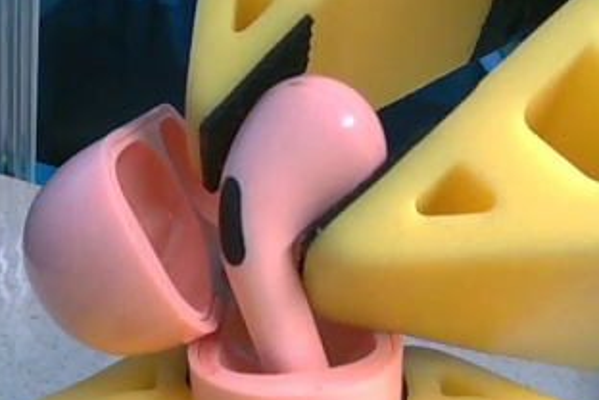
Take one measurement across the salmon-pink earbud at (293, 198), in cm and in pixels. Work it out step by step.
Physical size ≈ 2.6 cm
Opposite edges: (253, 345), (328, 76)
Size in the image = √((328 - 253)² + (345 - 76)²) = 279 px
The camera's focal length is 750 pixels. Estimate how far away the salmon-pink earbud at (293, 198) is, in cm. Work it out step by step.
Distance from the camera = focal length · physical size / size in the image = 750 · 2.6 / 279 = 7.0 cm
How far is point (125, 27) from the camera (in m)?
0.828
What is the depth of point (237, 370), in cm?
7.2
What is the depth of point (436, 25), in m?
0.102
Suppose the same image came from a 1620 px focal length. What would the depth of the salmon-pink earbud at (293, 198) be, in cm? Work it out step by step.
Distance from the camera = focal length · physical size / size in the image = 1620 · 2.6 / 279 = 15.1 cm
